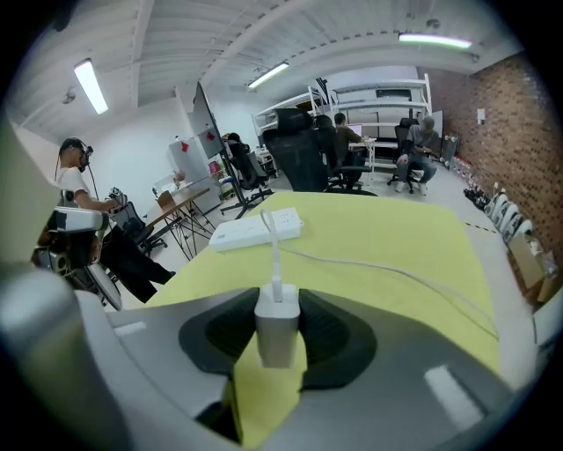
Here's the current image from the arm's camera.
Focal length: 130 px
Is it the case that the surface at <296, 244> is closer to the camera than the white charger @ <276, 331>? No
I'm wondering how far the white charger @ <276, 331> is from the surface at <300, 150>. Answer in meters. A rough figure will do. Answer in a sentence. The surface at <300, 150> and the white charger @ <276, 331> are 0.96 metres apart.
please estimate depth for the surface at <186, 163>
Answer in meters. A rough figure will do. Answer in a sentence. Along the camera's viewing axis, the surface at <186, 163> is 1.98 metres out.
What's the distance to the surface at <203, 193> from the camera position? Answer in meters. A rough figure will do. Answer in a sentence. The camera is separated from the surface at <203, 193> by 1.02 metres.
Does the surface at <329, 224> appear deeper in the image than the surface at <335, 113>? No
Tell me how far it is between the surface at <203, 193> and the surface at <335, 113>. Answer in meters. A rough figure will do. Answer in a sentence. A string stretched from the surface at <203, 193> to the surface at <335, 113> would measure 3.18 metres.
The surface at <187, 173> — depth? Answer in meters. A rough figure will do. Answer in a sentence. The camera is separated from the surface at <187, 173> by 2.04 metres.
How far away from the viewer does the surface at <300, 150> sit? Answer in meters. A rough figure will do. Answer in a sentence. The surface at <300, 150> appears at a camera distance of 0.83 metres.
